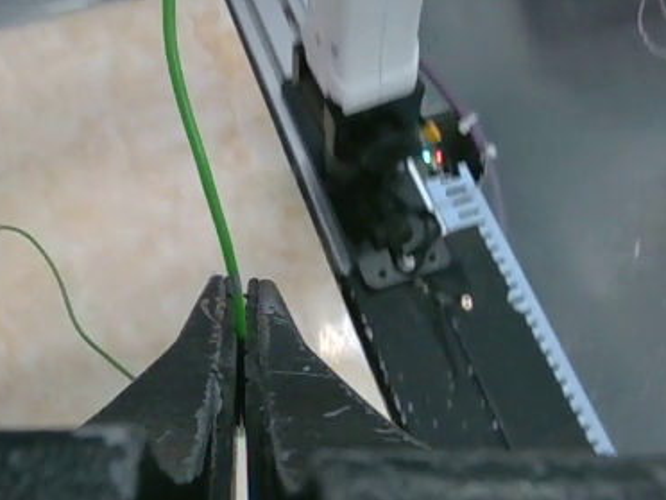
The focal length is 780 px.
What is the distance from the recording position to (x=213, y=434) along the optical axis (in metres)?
0.079

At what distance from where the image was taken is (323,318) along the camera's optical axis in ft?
1.886

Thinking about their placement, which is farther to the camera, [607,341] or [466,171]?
[466,171]

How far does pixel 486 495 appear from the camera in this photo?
34 mm

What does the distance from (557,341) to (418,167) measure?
169 millimetres

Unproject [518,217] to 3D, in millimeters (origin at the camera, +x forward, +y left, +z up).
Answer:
(624, -142, 26)

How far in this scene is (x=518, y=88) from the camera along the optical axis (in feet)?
2.218

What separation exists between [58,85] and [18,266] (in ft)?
0.552

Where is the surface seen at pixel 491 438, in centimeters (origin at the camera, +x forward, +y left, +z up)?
(54.9, -10.5, -12.6)

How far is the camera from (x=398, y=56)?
445mm

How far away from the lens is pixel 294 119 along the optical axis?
2.109ft

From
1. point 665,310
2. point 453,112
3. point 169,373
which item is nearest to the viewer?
point 169,373

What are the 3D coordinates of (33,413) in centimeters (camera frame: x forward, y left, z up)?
(52.0, 20.7, -11.2)

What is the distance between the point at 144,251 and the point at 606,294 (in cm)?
34.7

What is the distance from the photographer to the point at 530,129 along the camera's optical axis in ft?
2.163

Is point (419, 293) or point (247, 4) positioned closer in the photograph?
point (419, 293)

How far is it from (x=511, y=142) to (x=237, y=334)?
571 millimetres

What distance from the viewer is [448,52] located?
685mm

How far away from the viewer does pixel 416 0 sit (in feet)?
1.335

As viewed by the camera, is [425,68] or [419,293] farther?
[425,68]

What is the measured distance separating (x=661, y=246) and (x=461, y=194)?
0.510 ft

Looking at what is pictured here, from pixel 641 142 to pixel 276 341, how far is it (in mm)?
621

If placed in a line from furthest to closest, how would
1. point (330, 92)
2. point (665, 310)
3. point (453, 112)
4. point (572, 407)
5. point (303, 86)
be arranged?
point (453, 112)
point (665, 310)
point (572, 407)
point (303, 86)
point (330, 92)
